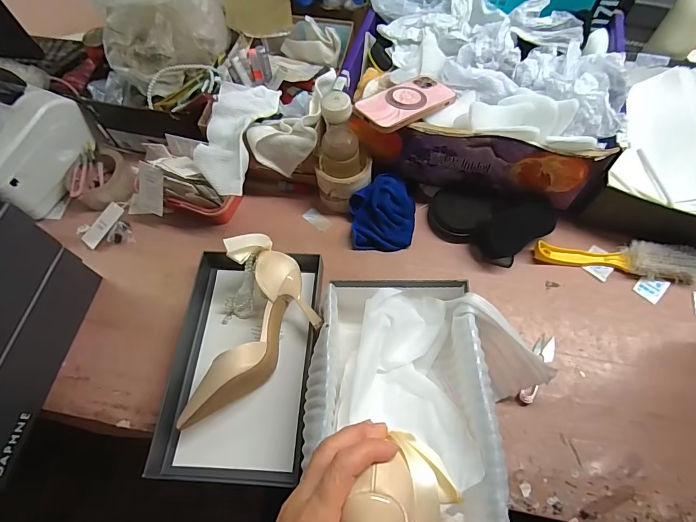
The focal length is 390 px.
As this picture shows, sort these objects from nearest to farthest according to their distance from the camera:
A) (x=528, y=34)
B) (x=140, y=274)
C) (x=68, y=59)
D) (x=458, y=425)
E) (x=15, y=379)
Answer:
(x=458, y=425) → (x=15, y=379) → (x=528, y=34) → (x=140, y=274) → (x=68, y=59)

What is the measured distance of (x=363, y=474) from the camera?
10.08 inches

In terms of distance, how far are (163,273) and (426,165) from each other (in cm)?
45.5

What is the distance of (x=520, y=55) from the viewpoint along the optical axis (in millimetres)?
572

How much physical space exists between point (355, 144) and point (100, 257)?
1.480 ft

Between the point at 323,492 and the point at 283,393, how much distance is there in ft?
1.048

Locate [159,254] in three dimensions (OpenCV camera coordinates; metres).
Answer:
(-0.307, -0.009, 0.649)

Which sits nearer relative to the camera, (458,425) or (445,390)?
(458,425)

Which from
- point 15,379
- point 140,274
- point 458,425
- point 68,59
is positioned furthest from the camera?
point 68,59

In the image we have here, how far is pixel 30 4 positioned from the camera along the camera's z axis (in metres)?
1.206

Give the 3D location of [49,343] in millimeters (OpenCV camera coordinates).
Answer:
(-403, 112, 537)

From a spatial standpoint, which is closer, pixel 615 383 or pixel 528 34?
pixel 615 383

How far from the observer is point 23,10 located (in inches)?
47.29

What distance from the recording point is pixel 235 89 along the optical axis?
612 mm

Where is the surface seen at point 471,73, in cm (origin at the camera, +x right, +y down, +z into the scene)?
(18.0, -27.3, 57.1)

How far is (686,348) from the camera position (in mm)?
525

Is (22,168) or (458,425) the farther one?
(22,168)

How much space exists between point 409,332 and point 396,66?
420mm

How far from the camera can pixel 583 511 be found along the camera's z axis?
449 mm

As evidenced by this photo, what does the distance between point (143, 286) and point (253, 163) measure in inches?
10.38

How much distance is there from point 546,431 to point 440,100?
0.469 m

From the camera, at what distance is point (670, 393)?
1.667 ft

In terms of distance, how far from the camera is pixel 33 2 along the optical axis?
3.973 ft
